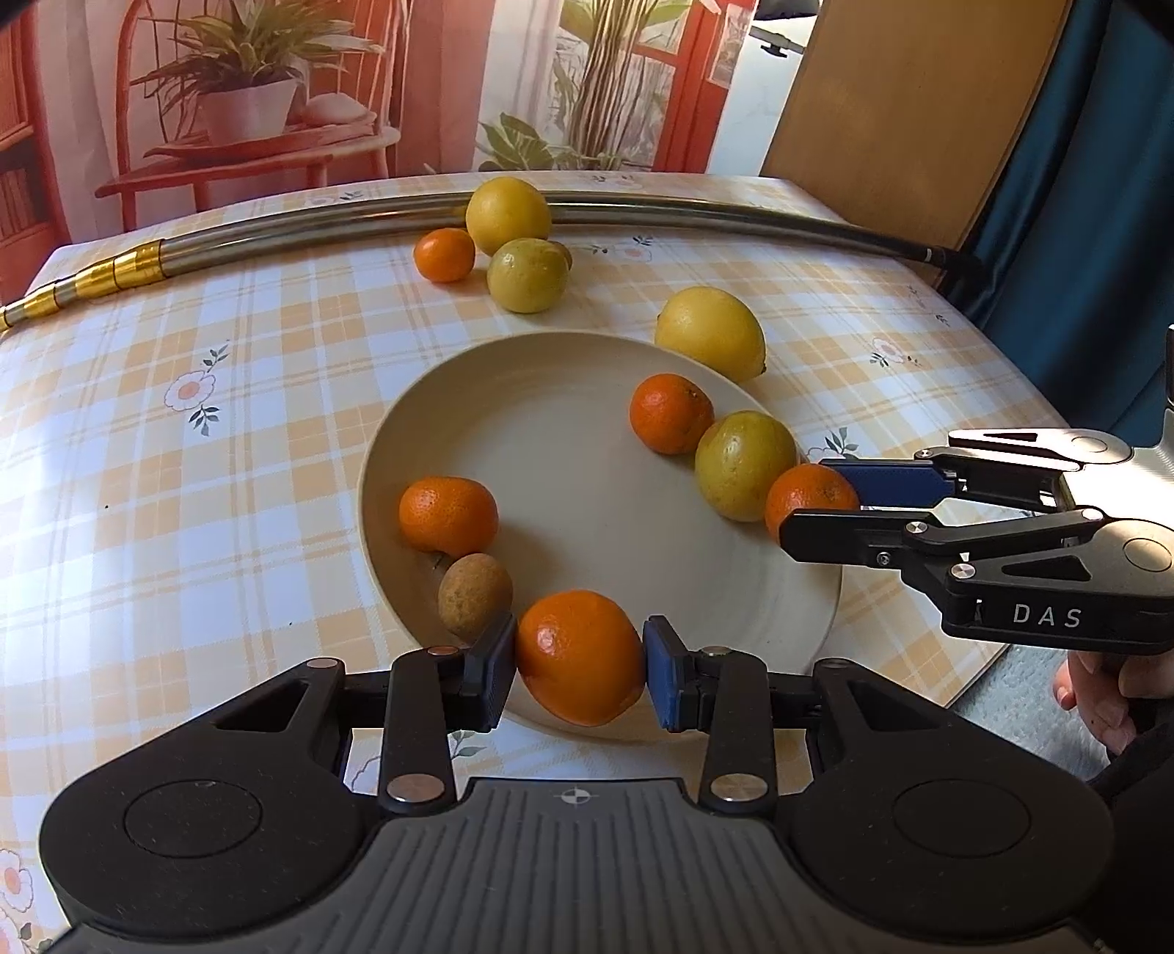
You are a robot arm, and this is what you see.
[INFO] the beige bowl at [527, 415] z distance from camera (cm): 25.6
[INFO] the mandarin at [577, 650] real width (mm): 32
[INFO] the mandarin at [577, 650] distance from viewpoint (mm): 136
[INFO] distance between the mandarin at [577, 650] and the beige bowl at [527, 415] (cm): 14.4
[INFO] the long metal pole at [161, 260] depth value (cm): 27.5
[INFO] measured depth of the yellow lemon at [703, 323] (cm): 27.0
